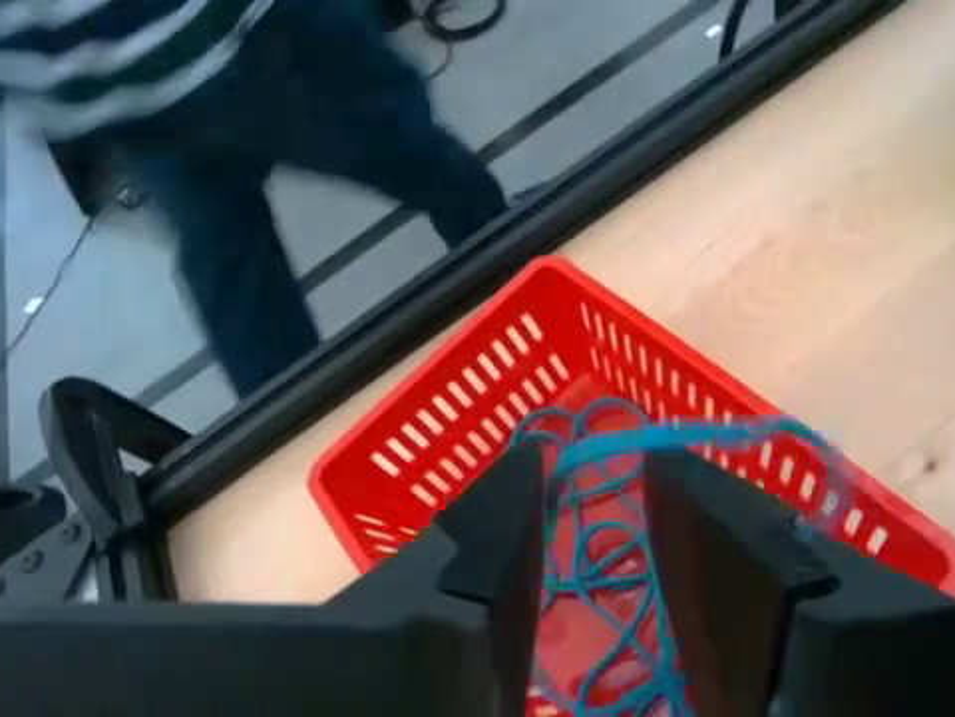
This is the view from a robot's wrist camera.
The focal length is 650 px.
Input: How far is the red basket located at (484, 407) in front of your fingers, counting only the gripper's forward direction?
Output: Approx. 12.0 cm
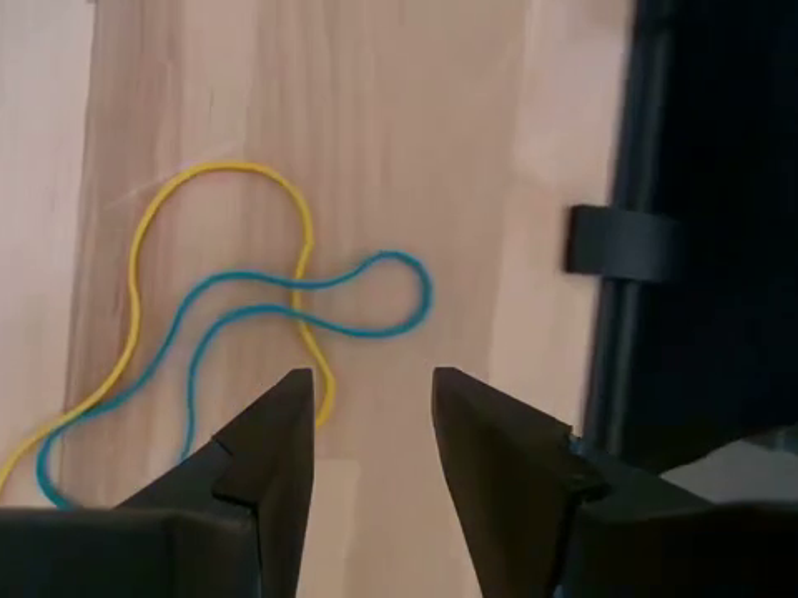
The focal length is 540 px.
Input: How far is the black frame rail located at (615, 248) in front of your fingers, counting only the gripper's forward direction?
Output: Approx. 9.4 cm
